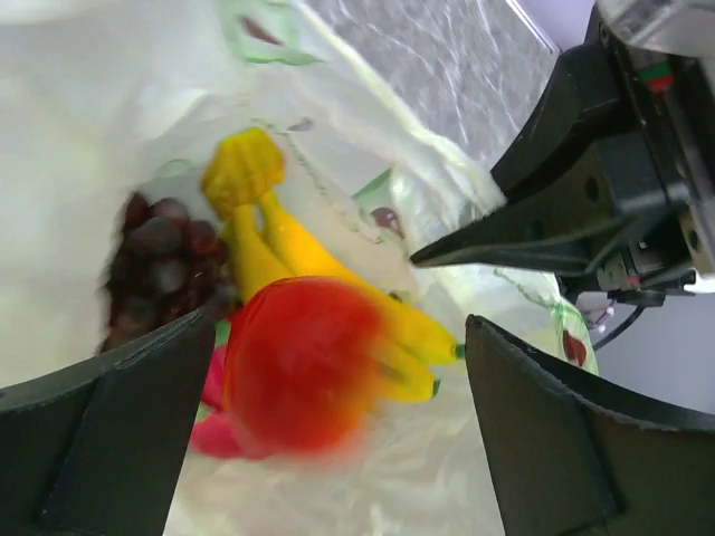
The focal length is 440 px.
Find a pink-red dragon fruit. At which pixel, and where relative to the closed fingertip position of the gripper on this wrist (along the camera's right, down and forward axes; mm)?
(218, 430), offset (-77, 79, 114)

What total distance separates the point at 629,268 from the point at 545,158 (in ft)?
0.171

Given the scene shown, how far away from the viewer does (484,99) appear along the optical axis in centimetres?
49.7

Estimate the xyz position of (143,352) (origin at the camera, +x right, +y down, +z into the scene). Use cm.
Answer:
(-5.1, 1.9, 10.4)

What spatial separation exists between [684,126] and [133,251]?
0.236m

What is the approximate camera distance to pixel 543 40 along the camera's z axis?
21.83 inches

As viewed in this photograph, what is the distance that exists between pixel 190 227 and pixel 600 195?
0.199m

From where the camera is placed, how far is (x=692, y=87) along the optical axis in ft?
0.354

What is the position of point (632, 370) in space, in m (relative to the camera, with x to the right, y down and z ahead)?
(0.382, 0.137, 0.597)

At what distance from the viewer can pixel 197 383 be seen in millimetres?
134

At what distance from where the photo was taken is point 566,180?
5.19 inches

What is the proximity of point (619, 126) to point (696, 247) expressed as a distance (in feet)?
0.130

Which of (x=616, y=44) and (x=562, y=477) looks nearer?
(x=562, y=477)

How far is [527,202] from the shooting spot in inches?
6.04

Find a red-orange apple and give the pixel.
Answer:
[299,363]

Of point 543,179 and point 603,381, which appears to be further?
point 543,179

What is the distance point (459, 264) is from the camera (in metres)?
0.203

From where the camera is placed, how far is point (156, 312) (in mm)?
238

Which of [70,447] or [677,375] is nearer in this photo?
[70,447]
